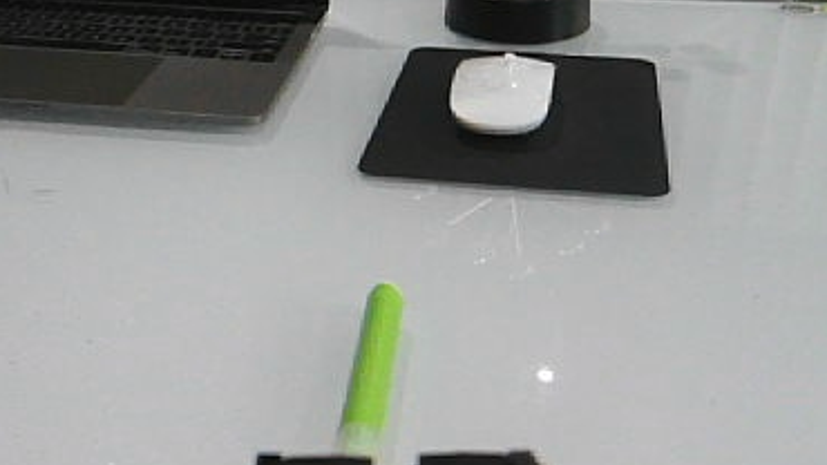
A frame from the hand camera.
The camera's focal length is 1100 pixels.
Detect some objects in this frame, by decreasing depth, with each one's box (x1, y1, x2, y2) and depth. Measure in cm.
1. black mouse pad: [360, 47, 671, 197]; 63.5 cm
2. white computer mouse: [449, 54, 554, 136]; 62.8 cm
3. green marker: [338, 284, 405, 461]; 39.6 cm

